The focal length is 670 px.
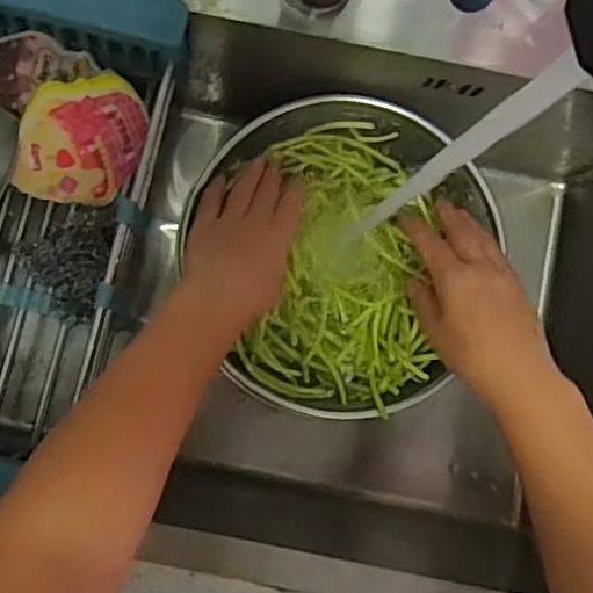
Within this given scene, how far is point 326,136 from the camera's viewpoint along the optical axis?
56.5cm

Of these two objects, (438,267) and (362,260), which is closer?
(438,267)

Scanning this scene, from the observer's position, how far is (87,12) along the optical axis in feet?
1.501

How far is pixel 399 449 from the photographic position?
0.823 metres

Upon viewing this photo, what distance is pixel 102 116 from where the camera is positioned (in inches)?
18.74

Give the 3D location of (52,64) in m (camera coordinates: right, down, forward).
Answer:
(-0.186, -0.178, 0.481)

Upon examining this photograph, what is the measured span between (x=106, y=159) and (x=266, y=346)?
19.5cm

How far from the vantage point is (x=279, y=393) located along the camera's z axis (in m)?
0.536

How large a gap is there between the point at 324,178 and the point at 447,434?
1.261 feet

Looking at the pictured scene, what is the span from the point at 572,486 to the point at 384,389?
169 mm

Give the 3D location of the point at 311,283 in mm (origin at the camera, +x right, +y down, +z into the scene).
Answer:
(10, -11, 540)

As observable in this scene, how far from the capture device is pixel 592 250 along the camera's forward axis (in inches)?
26.04

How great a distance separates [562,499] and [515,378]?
2.91 inches

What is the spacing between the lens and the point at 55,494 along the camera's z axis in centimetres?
29.7

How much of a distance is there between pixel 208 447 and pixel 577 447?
0.738 meters

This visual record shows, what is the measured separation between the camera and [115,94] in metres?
0.475

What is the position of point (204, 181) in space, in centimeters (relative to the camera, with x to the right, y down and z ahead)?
(-7.5, -9.4, 53.0)

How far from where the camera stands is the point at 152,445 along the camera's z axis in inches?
14.62

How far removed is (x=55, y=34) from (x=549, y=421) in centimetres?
43.1
